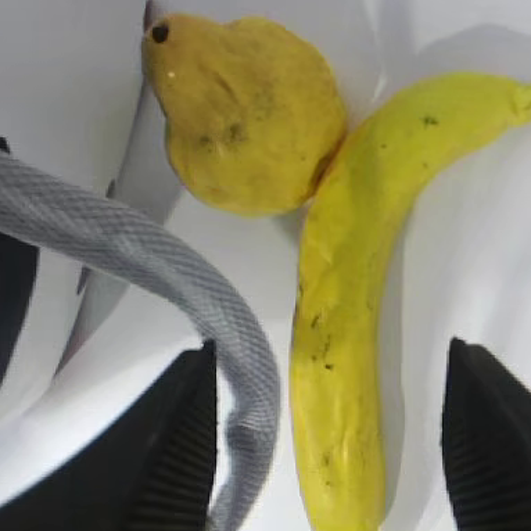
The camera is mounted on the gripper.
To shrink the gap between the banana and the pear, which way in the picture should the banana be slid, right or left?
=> Left.
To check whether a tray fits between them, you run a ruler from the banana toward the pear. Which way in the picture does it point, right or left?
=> Left.
